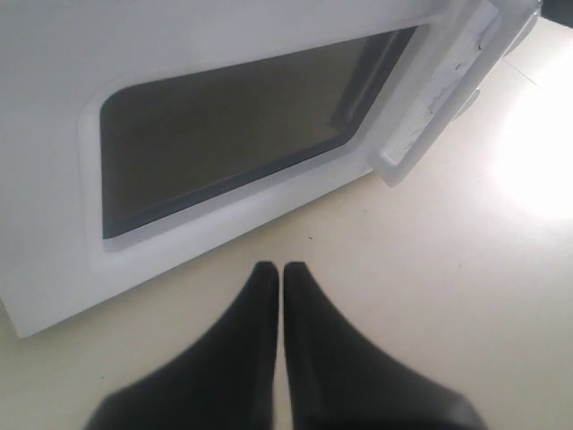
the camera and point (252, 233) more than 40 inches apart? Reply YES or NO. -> NO
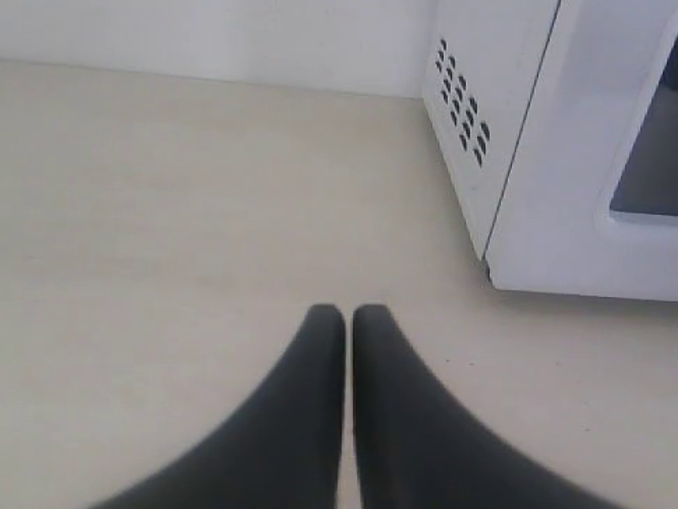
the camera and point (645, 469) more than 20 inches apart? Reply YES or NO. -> NO
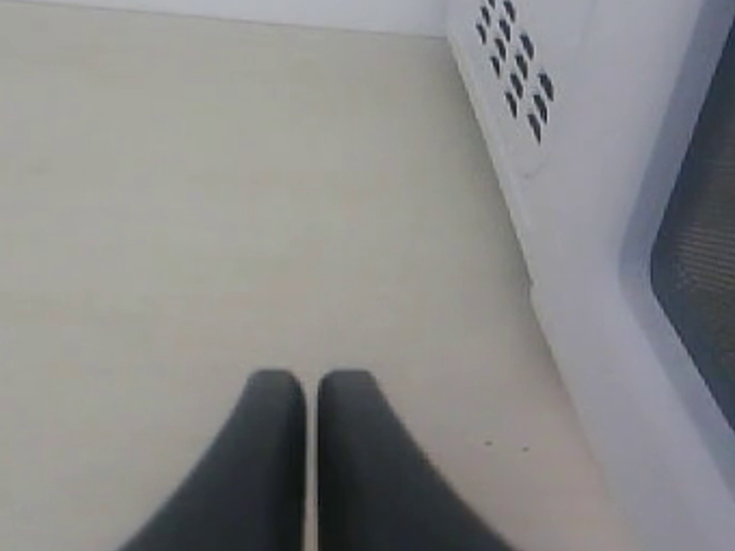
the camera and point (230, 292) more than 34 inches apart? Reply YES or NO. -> NO
